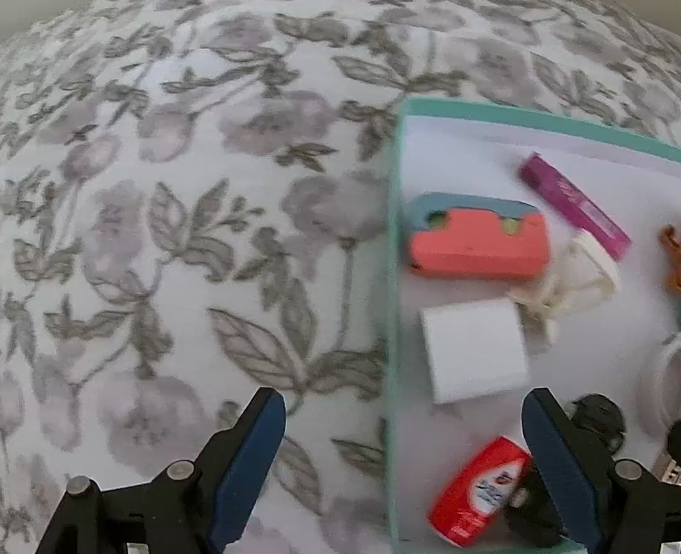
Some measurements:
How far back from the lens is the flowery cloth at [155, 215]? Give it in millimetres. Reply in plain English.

About 222 mm from the camera.

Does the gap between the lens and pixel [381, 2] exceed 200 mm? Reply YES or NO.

YES

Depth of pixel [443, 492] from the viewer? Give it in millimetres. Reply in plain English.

Depth: 147 mm.

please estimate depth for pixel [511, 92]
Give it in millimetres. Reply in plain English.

Maybe 231 mm.

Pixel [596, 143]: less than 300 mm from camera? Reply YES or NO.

YES

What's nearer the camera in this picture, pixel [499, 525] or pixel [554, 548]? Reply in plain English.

Pixel [554, 548], it seems.

